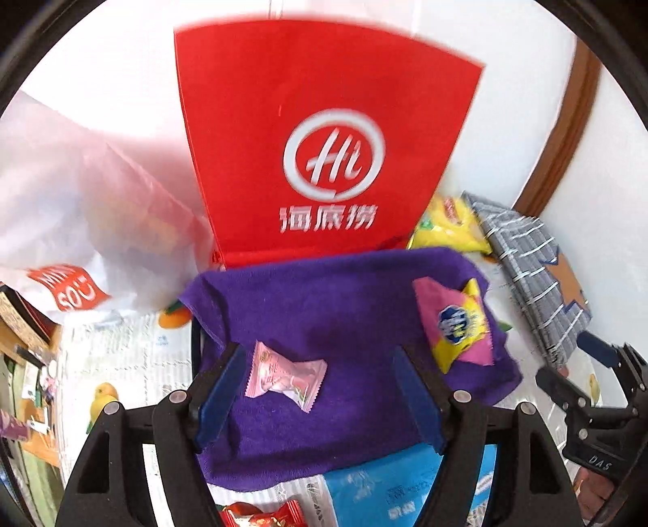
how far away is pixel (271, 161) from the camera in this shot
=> 17.5 centimeters
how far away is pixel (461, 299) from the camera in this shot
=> 22.2 centimeters
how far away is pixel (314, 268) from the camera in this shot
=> 27.5 centimeters
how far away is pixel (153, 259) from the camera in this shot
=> 19.6 centimeters
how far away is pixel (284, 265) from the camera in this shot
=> 26.4 centimeters
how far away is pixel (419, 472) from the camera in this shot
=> 13.5 centimeters
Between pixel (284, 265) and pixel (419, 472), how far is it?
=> 23.5 centimeters
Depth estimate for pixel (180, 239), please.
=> 22.9 centimeters
